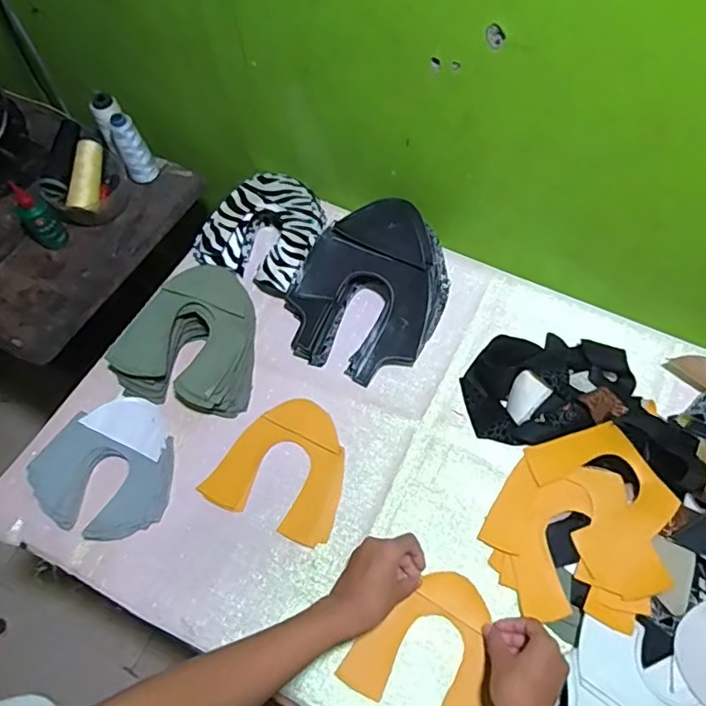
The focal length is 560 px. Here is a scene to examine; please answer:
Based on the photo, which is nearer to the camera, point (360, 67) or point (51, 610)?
point (360, 67)

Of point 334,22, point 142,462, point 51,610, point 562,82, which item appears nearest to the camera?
point 562,82

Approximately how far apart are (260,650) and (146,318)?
457mm

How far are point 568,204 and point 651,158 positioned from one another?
0.115m

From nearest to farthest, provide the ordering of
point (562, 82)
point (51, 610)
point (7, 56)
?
point (562, 82)
point (7, 56)
point (51, 610)

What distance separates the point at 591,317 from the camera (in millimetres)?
753

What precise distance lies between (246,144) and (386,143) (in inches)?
10.37

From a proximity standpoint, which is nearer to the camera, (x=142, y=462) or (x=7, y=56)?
(x=142, y=462)

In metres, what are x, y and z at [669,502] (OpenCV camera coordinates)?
(0.338, 0.159, 0.581)

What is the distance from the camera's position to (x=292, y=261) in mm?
792

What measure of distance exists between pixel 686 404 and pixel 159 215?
0.828 m

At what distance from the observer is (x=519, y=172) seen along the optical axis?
0.682m

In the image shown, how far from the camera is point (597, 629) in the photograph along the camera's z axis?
57.1 cm

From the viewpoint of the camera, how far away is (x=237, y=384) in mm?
728

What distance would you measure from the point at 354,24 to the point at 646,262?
1.519 ft

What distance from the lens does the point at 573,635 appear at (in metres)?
0.585

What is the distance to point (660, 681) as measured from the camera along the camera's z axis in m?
0.544

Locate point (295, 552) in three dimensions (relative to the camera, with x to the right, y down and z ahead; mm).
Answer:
(-64, 227, 651)

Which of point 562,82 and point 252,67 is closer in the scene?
point 562,82

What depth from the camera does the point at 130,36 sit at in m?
0.857

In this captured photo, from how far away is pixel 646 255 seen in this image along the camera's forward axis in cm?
69.8

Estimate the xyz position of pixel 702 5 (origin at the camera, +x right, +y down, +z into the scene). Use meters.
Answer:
(0.300, -0.298, 0.457)

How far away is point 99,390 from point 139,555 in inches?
8.86
